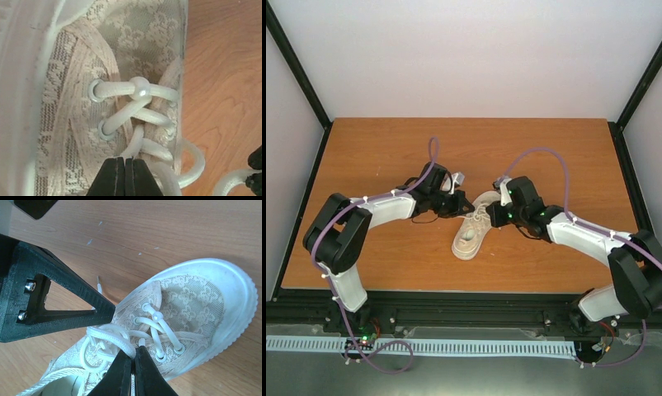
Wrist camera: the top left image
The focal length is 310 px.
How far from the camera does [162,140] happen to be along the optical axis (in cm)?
13.6

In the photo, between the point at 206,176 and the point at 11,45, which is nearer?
the point at 11,45

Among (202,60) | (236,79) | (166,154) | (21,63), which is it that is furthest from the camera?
(236,79)

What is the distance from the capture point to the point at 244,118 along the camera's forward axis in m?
0.350

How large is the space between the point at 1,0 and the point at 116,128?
0.067 m

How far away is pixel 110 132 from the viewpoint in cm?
11.9

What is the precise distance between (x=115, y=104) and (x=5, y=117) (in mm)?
41

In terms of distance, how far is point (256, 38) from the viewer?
0.360m

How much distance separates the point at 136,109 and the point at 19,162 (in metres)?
0.048

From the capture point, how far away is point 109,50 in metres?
0.117

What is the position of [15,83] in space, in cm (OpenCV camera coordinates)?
(-4.0, -0.5, 10.4)

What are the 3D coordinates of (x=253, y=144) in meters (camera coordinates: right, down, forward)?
(0.148, 0.055, 0.378)

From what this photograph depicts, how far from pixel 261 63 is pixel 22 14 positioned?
33.8 cm

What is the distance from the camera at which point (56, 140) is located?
0.105 meters

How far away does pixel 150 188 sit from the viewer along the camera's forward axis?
0.075 metres

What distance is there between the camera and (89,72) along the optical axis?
11.3cm

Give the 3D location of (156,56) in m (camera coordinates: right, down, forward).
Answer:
(0.013, -0.021, 0.151)

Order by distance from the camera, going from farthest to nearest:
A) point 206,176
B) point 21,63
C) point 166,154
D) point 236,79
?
point 236,79 → point 206,176 → point 166,154 → point 21,63

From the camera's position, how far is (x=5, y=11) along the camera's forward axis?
0.110 meters

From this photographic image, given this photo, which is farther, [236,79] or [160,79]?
[236,79]

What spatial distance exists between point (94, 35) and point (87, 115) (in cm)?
2.9

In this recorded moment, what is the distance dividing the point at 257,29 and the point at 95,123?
30.8 cm

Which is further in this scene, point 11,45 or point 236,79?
point 236,79
